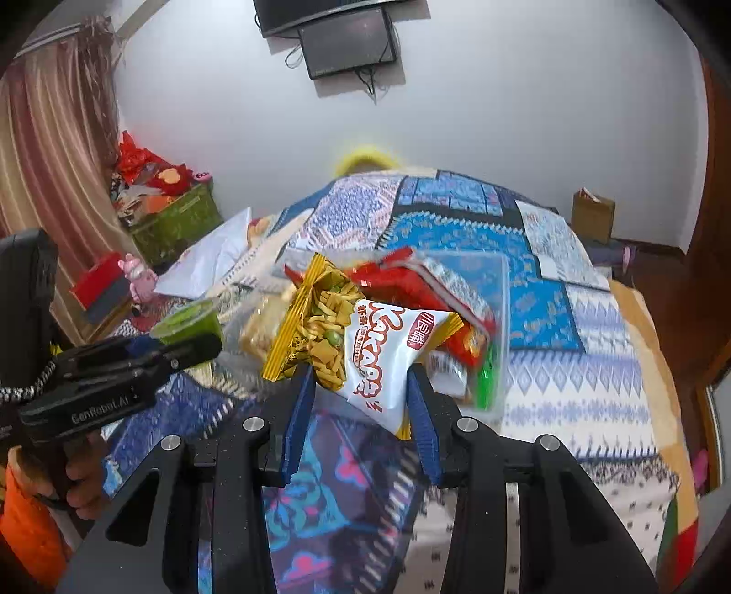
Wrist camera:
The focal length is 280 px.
What's the camera depth reading for the patterned bedspread at [571, 389]?
(A) 6.8 cm
(B) 31.2 cm
(C) 11.3 cm
(D) 18.8 cm
-> D
Distance from camera to point [570, 207] minus distance to point [219, 414]: what is it?
(A) 49.8 cm
(B) 82.8 cm
-> B
I need to know which of point [277, 154] and point [400, 462] is farther from the camera.
(A) point [277, 154]
(B) point [400, 462]
-> A
